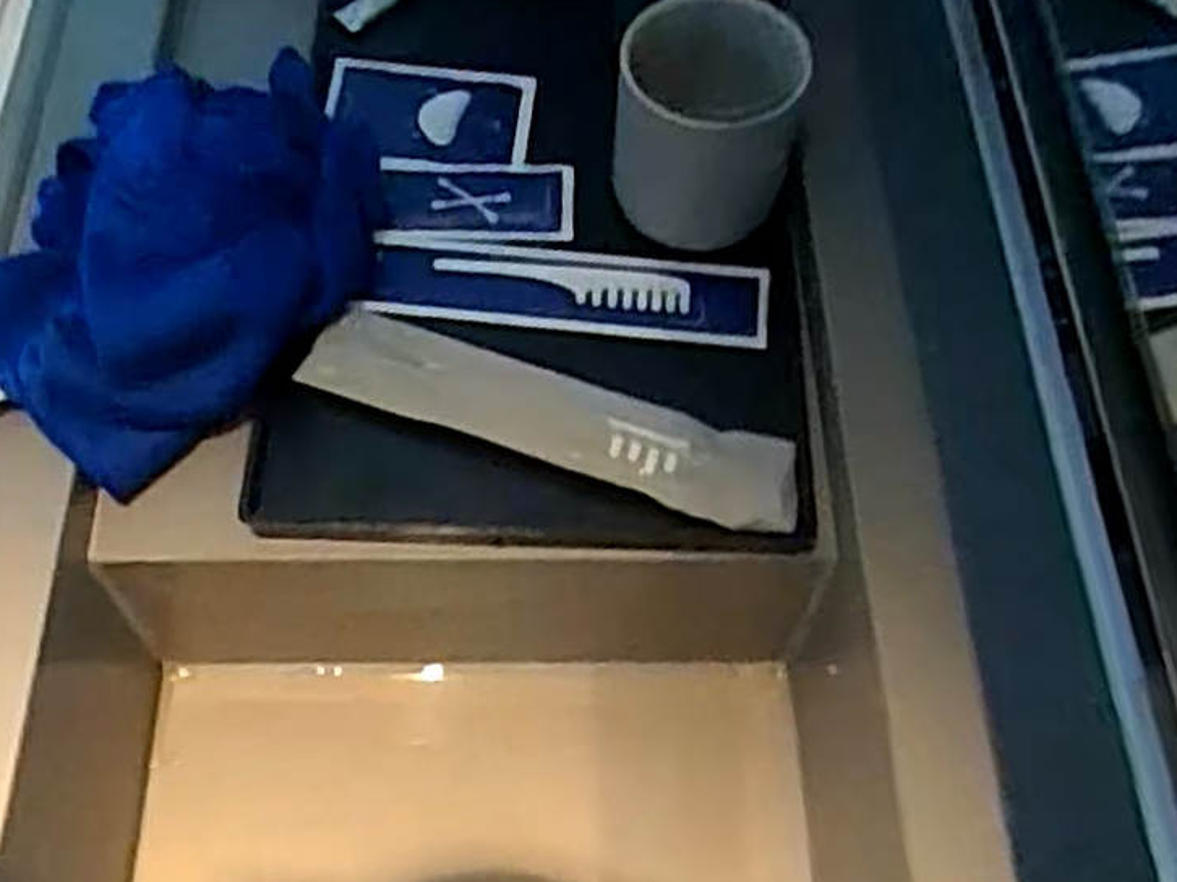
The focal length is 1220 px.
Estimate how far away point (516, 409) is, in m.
0.533
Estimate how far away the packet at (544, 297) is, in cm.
58.1
